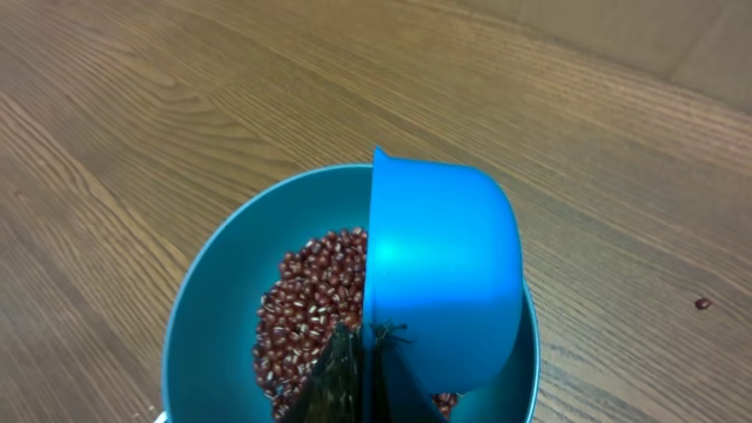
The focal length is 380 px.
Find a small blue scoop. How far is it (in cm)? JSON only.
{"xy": [444, 254], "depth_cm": 10.1}
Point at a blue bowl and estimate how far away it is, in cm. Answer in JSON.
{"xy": [317, 201], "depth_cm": 22.2}
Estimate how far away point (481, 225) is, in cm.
10.5
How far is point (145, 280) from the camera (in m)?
0.302
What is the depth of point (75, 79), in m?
0.419
